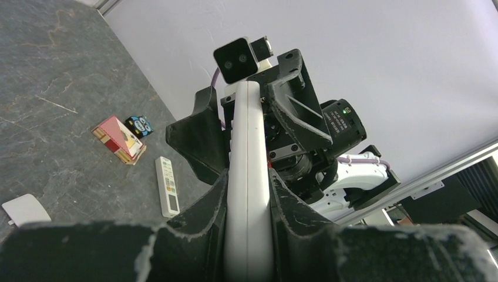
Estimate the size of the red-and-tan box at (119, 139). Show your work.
Physical span ≈ 9.8 cm
Opposite edges: (101, 122), (138, 157)
Apparent span = sqrt((138 - 101)^2 + (157 - 122)^2) = 51 px
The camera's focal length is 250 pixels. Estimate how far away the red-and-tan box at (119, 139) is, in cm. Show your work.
Depth = focal length * physical span / apparent span = 250 * 9.8 / 51 = 48.0 cm
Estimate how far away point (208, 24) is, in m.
0.79
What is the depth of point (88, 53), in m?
0.61
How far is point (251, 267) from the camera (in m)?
0.08
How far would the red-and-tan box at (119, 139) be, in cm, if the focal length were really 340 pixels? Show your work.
Depth = focal length * physical span / apparent span = 340 * 9.8 / 51 = 65.3 cm
